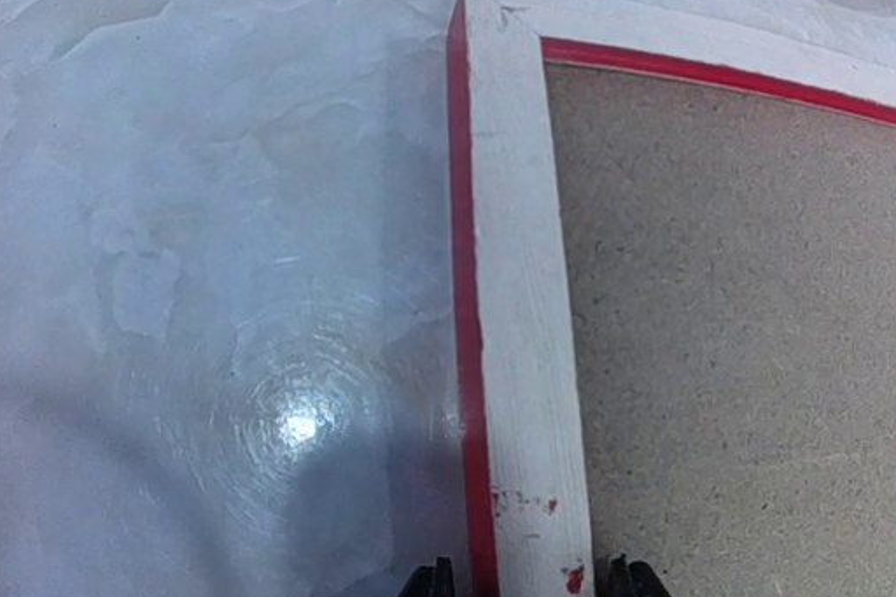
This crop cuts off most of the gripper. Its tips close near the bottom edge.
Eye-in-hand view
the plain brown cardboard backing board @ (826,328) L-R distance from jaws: right: 2.6 inches
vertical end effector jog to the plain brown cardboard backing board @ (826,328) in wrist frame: up: 0.9 inches
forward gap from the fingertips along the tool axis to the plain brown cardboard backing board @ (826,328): 1.9 inches
